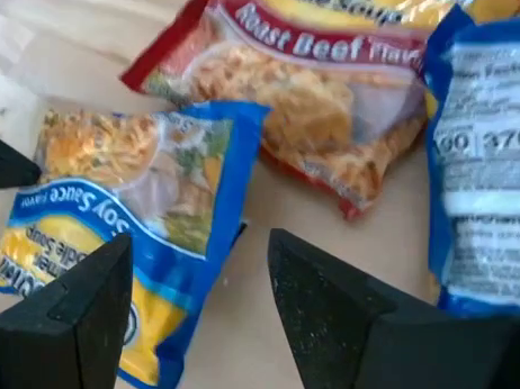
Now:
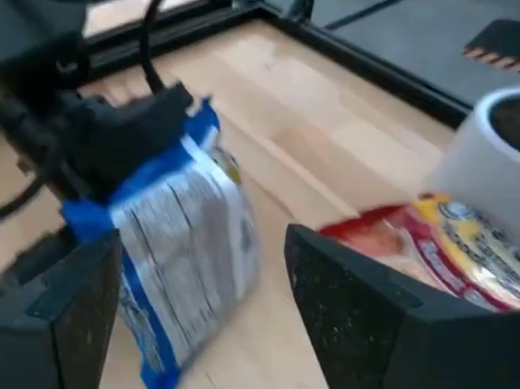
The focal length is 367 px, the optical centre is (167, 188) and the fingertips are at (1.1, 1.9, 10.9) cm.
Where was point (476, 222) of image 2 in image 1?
out of view
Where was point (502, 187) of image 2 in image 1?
out of view
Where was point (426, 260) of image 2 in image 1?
[246, 32]
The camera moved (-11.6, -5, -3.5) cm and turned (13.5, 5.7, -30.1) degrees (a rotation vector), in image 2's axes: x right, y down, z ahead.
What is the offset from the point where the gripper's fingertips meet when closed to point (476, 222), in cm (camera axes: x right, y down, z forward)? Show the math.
Same point in image 1: out of view, so can't triangulate
Depth by eye ≈ 23.5 cm
Right of the camera ≈ 20.1 cm
Down from the camera ≈ 2.2 cm
Offset = (right, down, depth) - fingertips = (20.1, 2.2, 23.5) - (1.1, 1.9, 10.9) = (19.0, 0.3, 12.6) cm
Would the fingertips close on that exact spot? no
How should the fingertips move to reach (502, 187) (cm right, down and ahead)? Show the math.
Same point in image 1: out of view, so can't triangulate
Depth by eye ≈ 23.8 cm
Right of the camera ≈ 22.0 cm
Down from the camera ≈ -0.1 cm
Offset = (right, down, depth) - fingertips = (22.0, -0.1, 23.8) - (1.1, 1.9, 10.9) = (20.9, -2.0, 12.9) cm
Would the fingertips close on that exact spot? no
